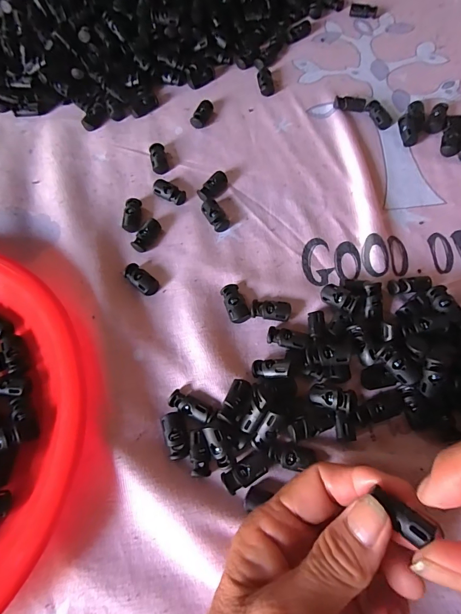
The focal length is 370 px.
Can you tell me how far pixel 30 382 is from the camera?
244mm

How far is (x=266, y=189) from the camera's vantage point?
0.305m

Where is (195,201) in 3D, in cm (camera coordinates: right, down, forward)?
(-2.9, -8.8, 30.4)

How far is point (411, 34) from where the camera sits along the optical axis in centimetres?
37.1

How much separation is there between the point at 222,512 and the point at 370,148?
0.303 m

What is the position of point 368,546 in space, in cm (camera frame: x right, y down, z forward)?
(5.6, 9.6, 14.7)

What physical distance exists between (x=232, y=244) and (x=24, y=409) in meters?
0.184

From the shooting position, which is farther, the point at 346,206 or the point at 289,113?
the point at 289,113

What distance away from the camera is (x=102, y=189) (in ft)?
1.024

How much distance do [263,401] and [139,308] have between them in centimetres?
11.3

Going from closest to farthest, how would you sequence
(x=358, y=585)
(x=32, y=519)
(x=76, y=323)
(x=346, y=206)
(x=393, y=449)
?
(x=358, y=585), (x=32, y=519), (x=393, y=449), (x=76, y=323), (x=346, y=206)

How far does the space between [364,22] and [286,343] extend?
36.4cm

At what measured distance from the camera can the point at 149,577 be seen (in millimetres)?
201

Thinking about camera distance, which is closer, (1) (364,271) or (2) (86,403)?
(2) (86,403)

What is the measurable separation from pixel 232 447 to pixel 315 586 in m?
0.089

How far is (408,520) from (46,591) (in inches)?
7.64

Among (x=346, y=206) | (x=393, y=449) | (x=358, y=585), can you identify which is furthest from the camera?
(x=346, y=206)

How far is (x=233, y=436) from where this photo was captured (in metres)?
0.221

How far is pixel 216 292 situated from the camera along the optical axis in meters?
0.269

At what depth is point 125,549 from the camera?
0.208 meters

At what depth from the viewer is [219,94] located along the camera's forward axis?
350 mm

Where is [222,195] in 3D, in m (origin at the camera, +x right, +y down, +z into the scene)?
(-0.007, -0.093, 0.304)

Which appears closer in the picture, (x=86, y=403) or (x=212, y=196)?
(x=86, y=403)
